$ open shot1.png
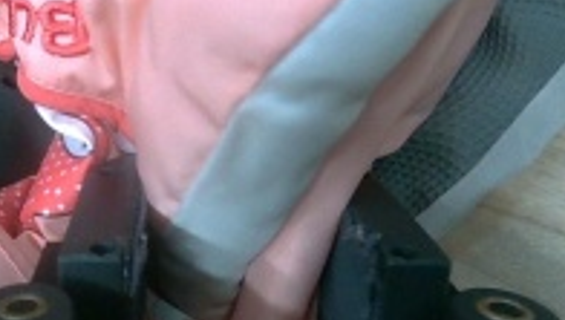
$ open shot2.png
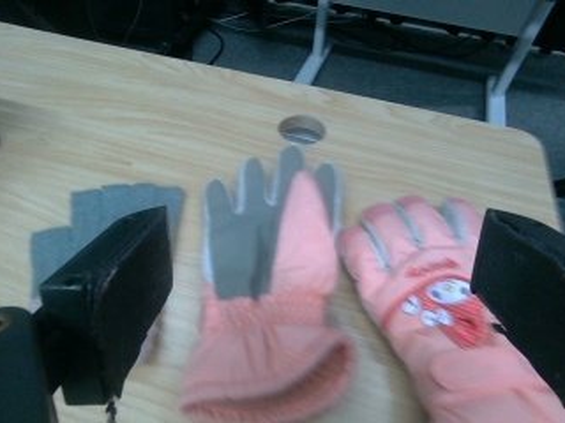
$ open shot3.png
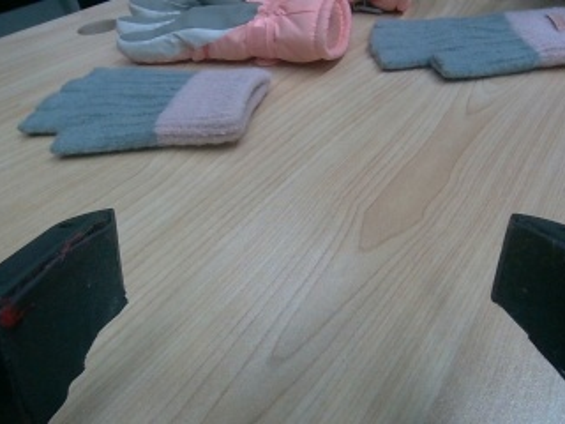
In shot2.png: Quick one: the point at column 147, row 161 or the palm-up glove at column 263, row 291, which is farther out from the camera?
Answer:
the point at column 147, row 161
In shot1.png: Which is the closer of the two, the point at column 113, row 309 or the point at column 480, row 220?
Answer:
the point at column 113, row 309
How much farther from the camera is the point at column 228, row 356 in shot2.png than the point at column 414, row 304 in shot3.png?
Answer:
6.6 centimeters
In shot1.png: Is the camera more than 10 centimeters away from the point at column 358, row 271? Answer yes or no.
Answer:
no
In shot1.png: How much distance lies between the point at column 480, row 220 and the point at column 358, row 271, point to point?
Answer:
about 6.3 centimeters
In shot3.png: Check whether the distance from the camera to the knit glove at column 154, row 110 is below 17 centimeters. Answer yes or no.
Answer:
no
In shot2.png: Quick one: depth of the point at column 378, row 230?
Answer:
about 28.9 centimeters
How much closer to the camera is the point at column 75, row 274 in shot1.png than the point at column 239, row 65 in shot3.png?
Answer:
23.7 centimeters
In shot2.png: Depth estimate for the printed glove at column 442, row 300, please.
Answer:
about 23.9 centimeters
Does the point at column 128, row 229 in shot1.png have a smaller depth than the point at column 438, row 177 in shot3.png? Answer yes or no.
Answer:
yes
